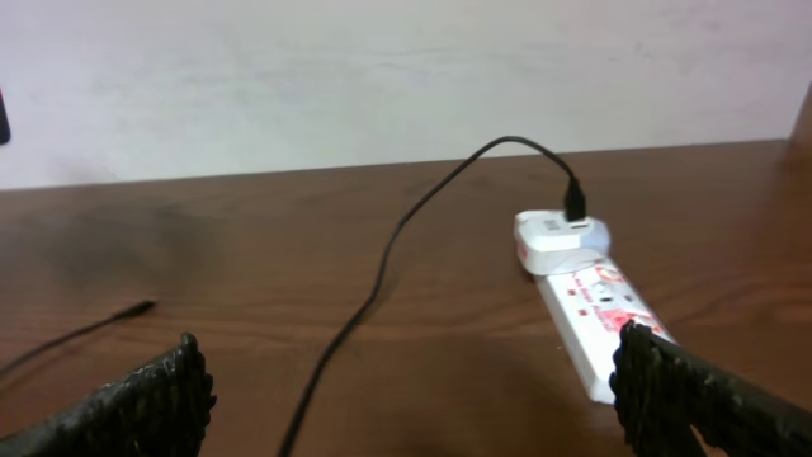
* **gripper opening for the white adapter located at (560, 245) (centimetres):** 7.1
